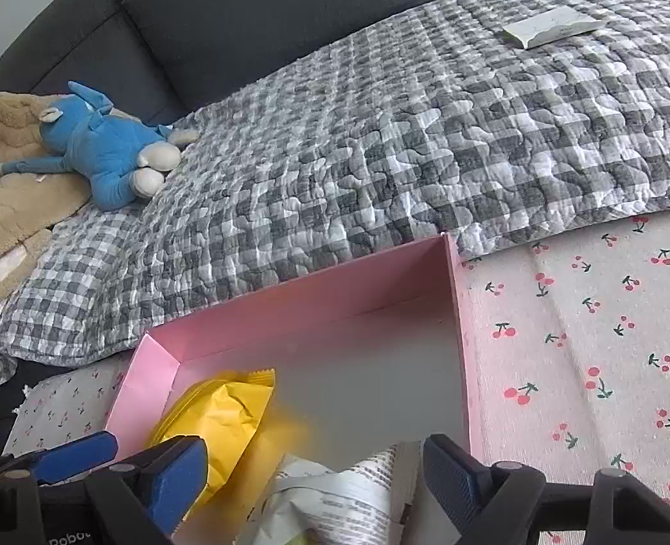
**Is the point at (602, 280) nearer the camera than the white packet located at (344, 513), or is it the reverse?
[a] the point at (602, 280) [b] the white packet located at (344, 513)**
[b] the white packet located at (344, 513)

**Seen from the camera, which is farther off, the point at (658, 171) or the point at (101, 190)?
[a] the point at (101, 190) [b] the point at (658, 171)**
[a] the point at (101, 190)

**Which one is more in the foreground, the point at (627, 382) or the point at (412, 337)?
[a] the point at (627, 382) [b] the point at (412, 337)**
[a] the point at (627, 382)

